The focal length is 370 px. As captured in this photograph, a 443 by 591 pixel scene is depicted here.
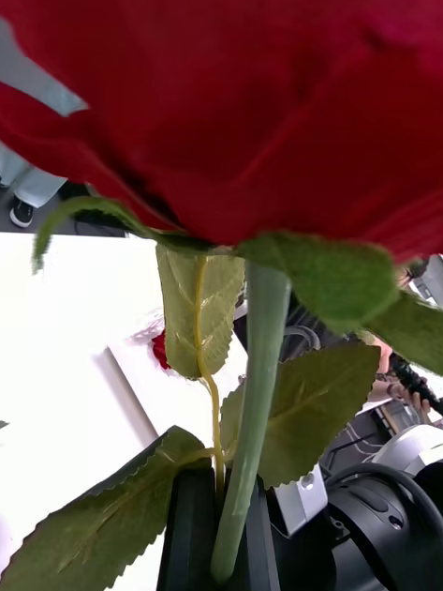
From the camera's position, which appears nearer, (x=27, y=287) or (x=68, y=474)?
(x=68, y=474)

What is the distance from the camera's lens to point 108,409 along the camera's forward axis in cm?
56.5

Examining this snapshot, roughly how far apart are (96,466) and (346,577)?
422 millimetres

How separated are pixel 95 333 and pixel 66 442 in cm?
19.8

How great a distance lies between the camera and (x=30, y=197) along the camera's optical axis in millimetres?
1759

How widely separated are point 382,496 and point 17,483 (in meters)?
0.397

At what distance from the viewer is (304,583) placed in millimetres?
162

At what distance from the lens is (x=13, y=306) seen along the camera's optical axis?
52.5 centimetres

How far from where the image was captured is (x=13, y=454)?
0.419 meters

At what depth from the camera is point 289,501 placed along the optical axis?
0.137 m

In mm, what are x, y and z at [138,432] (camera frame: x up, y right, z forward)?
(-221, -134, 588)

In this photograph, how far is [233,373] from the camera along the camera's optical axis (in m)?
0.831

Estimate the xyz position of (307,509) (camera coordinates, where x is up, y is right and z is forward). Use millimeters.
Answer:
(-82, 33, 139)

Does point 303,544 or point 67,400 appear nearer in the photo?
point 303,544

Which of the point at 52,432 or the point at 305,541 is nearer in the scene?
the point at 305,541

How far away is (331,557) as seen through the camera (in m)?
0.162

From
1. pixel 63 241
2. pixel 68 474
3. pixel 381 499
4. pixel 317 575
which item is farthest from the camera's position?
pixel 63 241

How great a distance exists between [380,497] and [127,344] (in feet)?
1.799

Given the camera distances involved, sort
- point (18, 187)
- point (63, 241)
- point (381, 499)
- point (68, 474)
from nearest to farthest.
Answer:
point (381, 499)
point (68, 474)
point (63, 241)
point (18, 187)

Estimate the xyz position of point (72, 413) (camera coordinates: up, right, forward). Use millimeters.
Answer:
(-165, -209, 511)

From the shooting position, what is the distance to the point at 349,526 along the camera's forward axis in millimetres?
171

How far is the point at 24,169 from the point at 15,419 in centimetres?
161.4

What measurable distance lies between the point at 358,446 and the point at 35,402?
11.695ft
